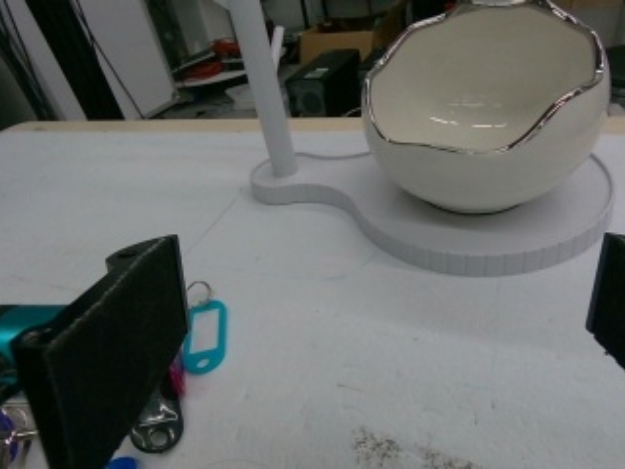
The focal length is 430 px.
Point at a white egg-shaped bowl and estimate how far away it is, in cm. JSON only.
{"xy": [485, 108], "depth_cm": 28.4}
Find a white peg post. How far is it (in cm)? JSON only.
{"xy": [260, 83], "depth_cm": 29.3}
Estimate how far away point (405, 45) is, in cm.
27.0
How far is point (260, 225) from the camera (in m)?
0.305
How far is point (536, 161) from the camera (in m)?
0.205
